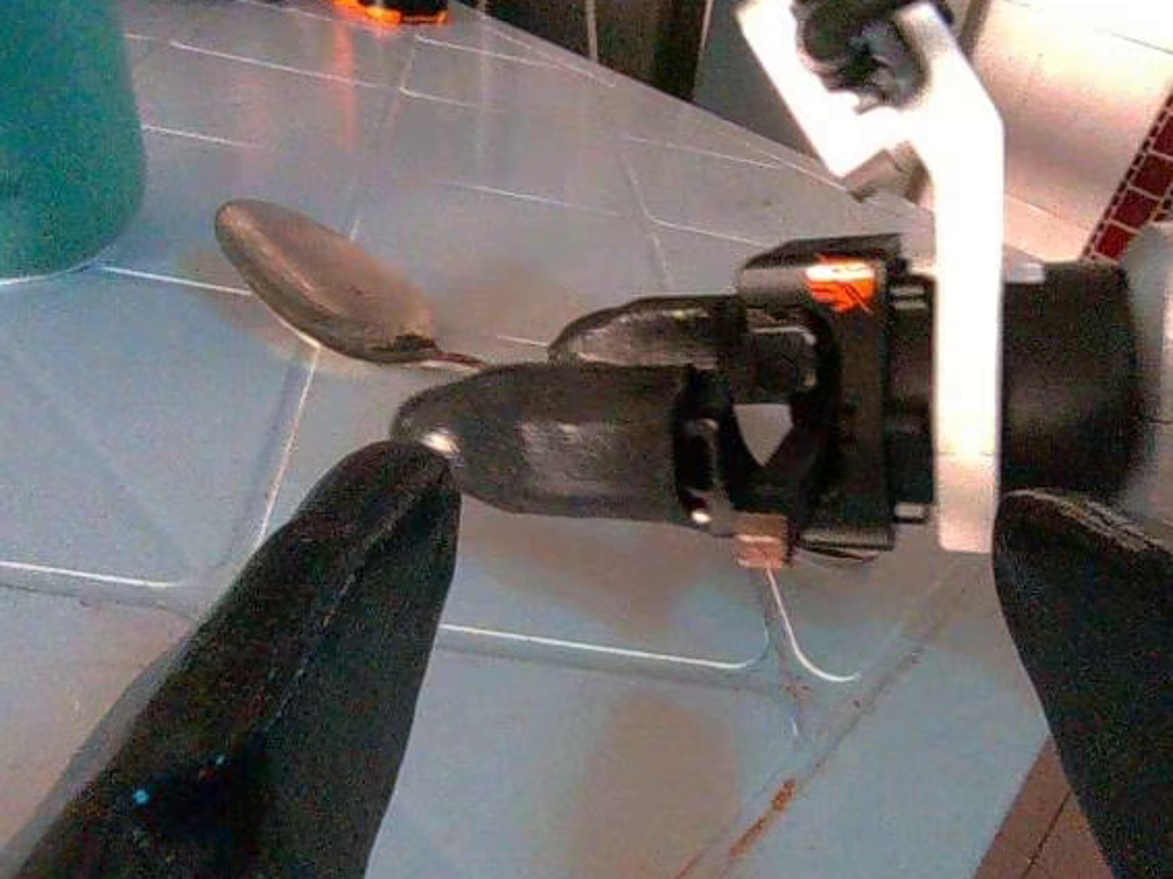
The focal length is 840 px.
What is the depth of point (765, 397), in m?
0.153
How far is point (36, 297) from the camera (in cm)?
21.5
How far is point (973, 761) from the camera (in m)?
0.160
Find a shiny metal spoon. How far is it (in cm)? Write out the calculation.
Position in the image: (334, 295)
Opposite edges: (218, 214), (440, 366)
Size in the image = sqrt((440 - 218)^2 + (366 - 214)^2) = 269 px
Actual size ≈ 6.9 cm
Distance from the camera = focal length * actual size / size in the image = 840 * 6.9 / 269 = 21.5 cm
